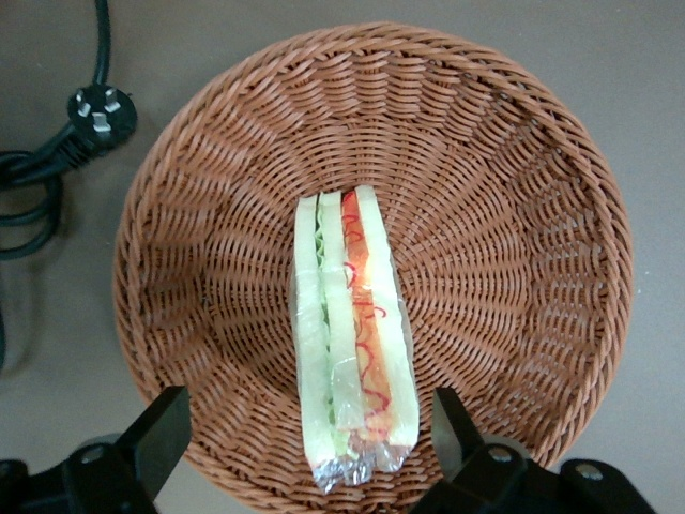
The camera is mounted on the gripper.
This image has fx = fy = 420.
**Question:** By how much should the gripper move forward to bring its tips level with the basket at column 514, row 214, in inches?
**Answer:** 4.7 in

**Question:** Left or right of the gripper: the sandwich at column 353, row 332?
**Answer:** right

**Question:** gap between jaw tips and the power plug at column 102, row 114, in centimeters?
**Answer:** 20.5 cm

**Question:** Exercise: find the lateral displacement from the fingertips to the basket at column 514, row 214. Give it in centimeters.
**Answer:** right by 12.3 cm

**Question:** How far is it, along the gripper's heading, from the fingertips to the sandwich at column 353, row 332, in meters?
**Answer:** 0.035 m

